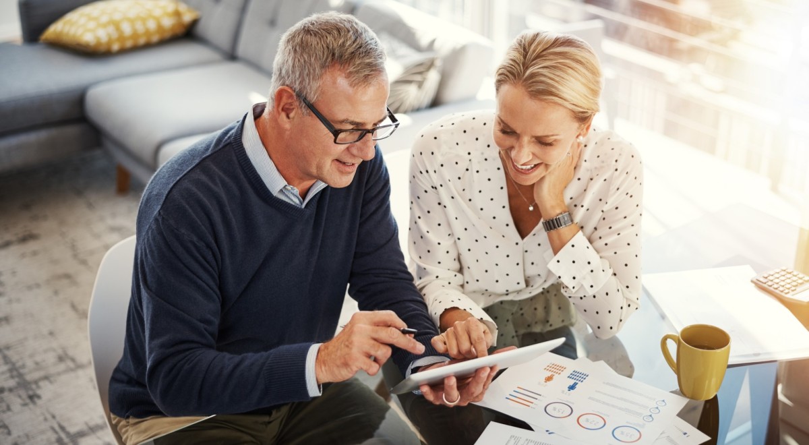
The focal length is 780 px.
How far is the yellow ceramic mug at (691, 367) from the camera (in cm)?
121.6
